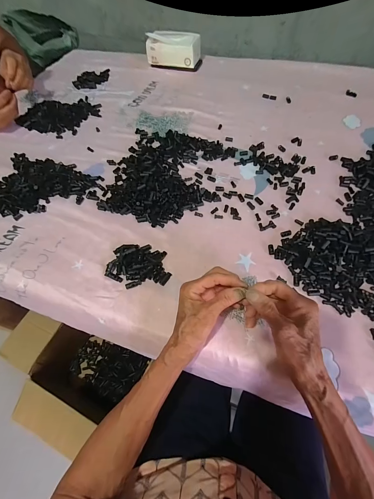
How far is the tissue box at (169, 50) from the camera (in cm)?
80.6
